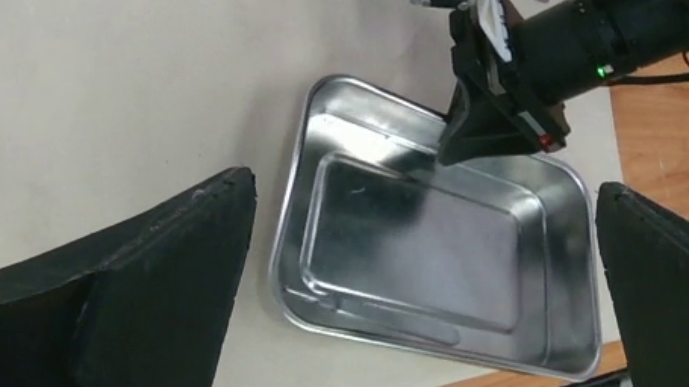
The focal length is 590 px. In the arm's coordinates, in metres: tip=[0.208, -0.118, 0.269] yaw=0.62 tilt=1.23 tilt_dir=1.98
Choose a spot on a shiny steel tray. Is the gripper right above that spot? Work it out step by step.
Shiny steel tray: pixel (462, 262)
Spot straight below the gripper: (220, 249)
Error right in the picture ≈ 0.171 m
Error up in the picture ≈ 0.000 m
Picture right, in the arm's axes = (cos(yaw), sin(yaw)) = (cos(0.62), sin(0.62)) = (0.814, 0.581)
Picture up, in the arm's axes = (-sin(yaw), cos(yaw)) = (-0.581, 0.814)
Move = error right × picture right + error up × picture up = 0.171 × (0.814, 0.581) + 0.000 × (-0.581, 0.814) = (0.139, 0.099) m
Goal = tip + move = (0.208, -0.118) + (0.139, 0.099) = (0.347, -0.019) m
Length of the move = √(0.139² + 0.099²) = 0.171 m
Lined up (within 0.02 m)? 0.171 ≥ 0.02, so no
